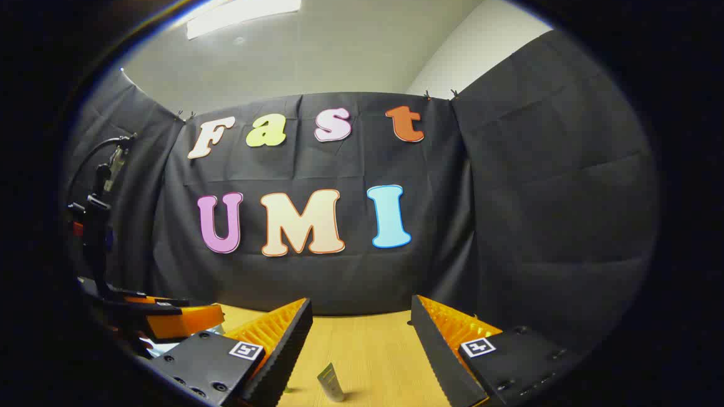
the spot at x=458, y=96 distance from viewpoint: 103.5 cm.
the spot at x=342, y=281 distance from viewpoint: 79.5 cm.
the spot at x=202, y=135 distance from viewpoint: 92.9 cm.
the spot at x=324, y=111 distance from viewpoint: 101.4 cm.
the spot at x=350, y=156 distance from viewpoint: 95.8 cm.
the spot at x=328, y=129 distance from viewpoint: 98.8 cm.
